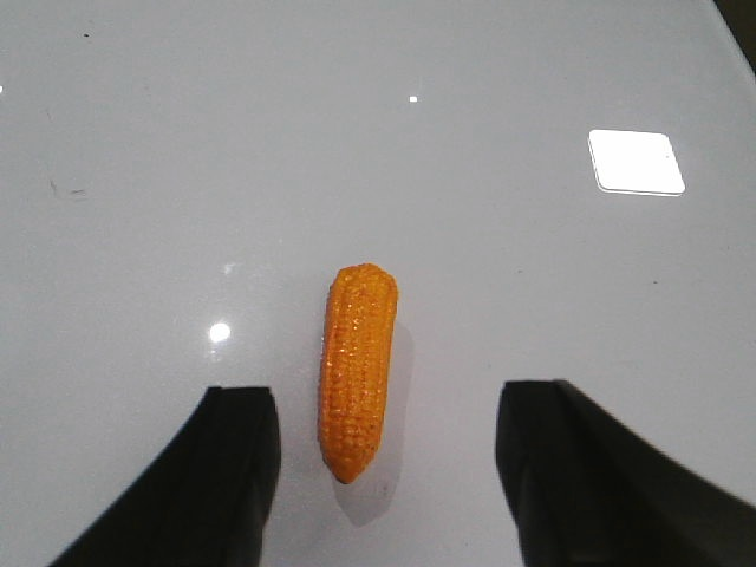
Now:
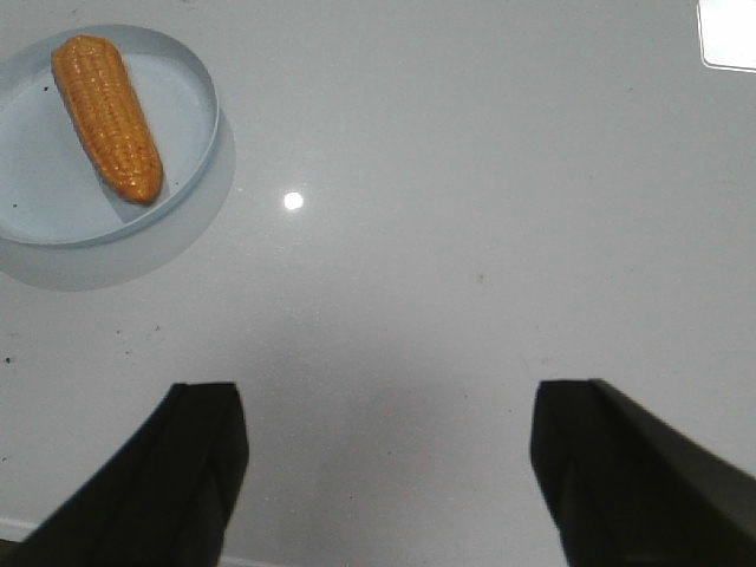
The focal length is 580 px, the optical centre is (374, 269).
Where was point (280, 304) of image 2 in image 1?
hidden
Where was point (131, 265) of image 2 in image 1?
out of view
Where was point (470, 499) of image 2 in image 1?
out of view
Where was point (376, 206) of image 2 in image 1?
hidden
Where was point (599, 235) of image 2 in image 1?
hidden
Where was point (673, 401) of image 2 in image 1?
out of view
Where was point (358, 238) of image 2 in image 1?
hidden
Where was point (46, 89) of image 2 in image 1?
out of view
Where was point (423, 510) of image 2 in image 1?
out of view
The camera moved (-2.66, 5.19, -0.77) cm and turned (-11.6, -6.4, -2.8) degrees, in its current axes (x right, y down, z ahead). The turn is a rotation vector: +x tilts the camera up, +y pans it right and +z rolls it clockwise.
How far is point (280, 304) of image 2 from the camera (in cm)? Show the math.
In image 1: hidden, so can't triangulate
Depth ≈ 36.1 cm
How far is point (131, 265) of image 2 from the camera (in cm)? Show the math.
In image 1: out of view, so can't triangulate
Depth ≈ 37.4 cm
